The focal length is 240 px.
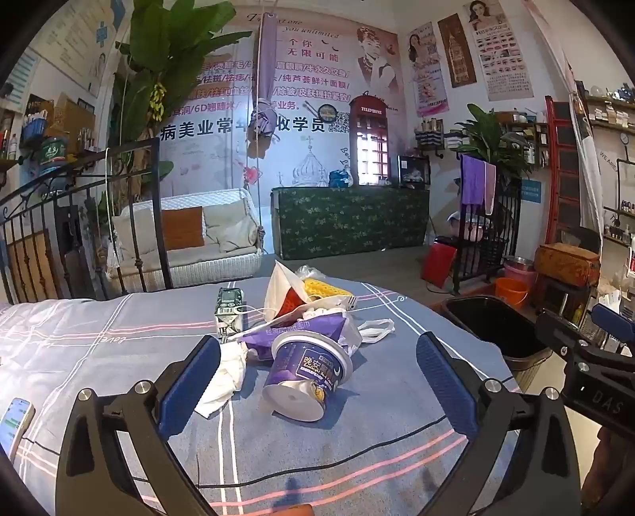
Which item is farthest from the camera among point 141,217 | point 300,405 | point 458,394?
point 141,217

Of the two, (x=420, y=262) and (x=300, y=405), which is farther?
(x=420, y=262)

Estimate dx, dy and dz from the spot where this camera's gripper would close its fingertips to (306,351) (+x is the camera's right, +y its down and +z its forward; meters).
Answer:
(-0.012, 0.044, 0.088)

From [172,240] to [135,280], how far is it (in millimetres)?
529

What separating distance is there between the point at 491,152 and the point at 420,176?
1194mm

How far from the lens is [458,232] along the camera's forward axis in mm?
1501

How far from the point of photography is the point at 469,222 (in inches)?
56.14

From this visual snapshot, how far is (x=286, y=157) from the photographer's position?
251.3 cm

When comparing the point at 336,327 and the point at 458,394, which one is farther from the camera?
the point at 336,327

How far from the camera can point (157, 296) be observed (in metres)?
0.514

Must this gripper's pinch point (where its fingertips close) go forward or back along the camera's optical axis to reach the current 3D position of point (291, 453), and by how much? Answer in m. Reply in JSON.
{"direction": "forward", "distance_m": 0.040}

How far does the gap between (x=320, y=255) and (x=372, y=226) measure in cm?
66.4

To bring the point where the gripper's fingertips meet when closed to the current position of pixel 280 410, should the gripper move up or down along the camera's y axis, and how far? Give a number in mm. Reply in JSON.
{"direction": "down", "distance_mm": 107}

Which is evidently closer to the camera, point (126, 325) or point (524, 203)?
point (126, 325)

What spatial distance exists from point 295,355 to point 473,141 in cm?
254.1

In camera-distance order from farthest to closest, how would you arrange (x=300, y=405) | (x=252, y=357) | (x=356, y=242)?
(x=356, y=242) → (x=252, y=357) → (x=300, y=405)

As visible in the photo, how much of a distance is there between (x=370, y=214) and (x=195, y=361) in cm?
262.1

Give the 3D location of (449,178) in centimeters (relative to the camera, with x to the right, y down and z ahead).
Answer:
(153.0, -104.2, 243.9)

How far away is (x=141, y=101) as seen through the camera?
3.998 ft

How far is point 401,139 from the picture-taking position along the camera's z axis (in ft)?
9.421

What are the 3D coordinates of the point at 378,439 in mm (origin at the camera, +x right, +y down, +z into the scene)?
(54, 161, 181)

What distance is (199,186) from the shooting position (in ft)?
7.476

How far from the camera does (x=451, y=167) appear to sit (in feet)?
7.776

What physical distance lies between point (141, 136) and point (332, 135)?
82.45 inches

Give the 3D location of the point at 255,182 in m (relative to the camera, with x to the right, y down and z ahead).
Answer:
(-0.697, -0.913, 2.486)

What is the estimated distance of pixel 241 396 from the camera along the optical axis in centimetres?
24.7

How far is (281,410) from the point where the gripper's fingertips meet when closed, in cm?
13.9
